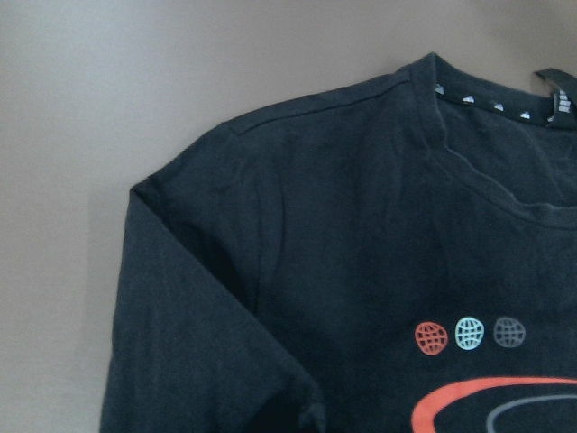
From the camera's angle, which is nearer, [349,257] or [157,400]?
[157,400]

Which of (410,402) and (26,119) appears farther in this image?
(26,119)

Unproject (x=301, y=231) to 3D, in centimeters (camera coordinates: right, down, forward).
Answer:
(0.7, 0.7, 23.5)

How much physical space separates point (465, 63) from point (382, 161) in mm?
108

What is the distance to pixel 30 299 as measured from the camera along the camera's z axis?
208mm

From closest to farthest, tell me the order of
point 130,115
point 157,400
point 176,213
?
point 157,400 < point 176,213 < point 130,115

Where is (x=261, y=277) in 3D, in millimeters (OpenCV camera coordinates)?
(-14, 31, 222)

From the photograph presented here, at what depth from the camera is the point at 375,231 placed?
24.0 centimetres

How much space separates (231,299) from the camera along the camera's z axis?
20.8cm

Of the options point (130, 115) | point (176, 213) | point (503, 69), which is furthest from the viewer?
point (503, 69)

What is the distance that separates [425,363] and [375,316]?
0.112 ft

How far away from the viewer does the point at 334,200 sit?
243 mm

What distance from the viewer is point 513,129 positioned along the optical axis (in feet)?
0.912

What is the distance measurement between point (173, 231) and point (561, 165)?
25.0 centimetres

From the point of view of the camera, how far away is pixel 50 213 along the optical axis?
0.225 meters

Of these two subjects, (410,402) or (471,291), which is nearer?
(410,402)

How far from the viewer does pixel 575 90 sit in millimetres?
285

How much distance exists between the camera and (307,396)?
197mm

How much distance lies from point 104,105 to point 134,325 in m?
0.135

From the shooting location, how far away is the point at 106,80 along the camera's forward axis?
0.849 ft

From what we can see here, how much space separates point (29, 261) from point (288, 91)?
0.178m

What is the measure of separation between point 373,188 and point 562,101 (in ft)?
0.500

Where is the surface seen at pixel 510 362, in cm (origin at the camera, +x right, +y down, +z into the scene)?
(11.9, 7.7, 22.5)
